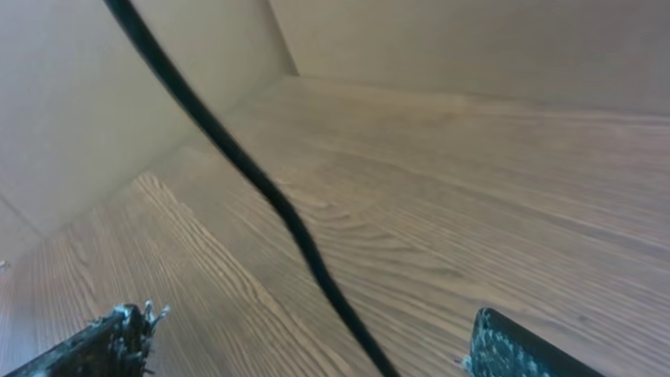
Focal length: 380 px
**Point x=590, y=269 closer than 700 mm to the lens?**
yes

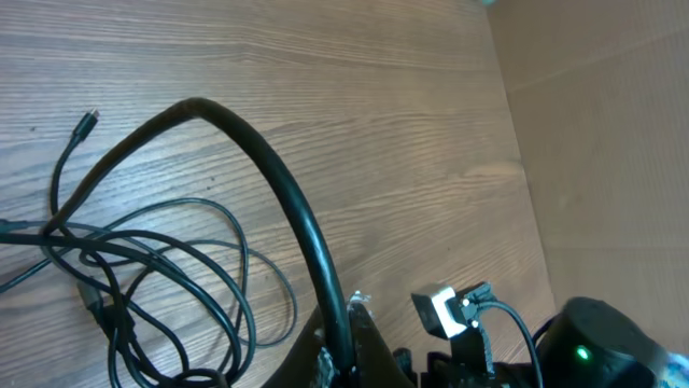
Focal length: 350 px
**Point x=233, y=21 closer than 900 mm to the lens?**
yes

